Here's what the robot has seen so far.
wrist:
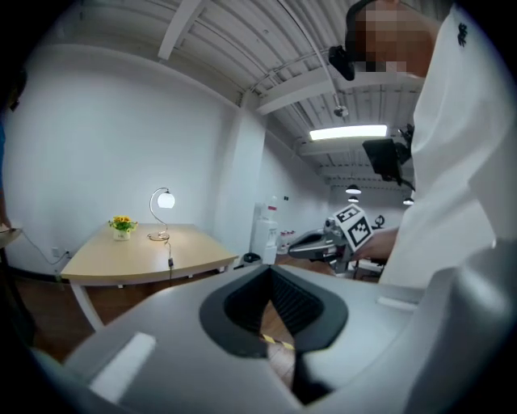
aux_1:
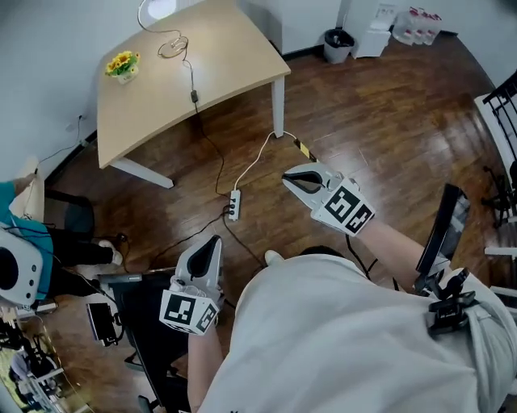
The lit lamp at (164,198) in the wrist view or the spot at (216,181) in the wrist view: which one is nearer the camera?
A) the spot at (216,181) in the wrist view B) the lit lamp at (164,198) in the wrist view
B
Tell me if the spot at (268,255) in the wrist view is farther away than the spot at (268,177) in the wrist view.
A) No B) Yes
A
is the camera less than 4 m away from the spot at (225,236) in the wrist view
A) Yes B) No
A
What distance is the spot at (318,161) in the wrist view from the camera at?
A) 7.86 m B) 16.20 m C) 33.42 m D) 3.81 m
D
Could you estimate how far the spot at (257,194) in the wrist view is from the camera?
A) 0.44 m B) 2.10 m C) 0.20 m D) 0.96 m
B
